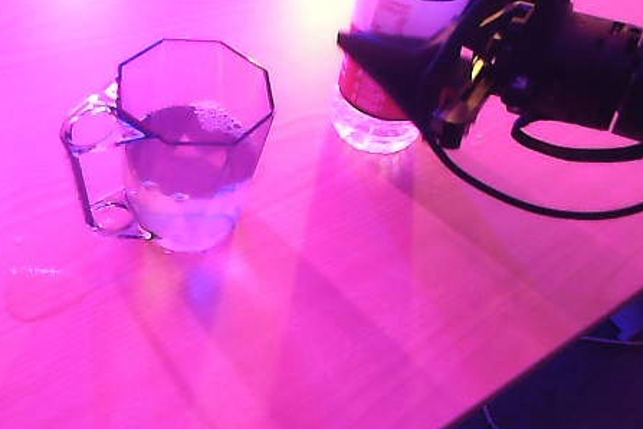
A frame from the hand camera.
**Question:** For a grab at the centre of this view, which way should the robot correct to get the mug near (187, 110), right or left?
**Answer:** left

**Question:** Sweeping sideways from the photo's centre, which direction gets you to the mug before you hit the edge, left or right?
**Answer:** left

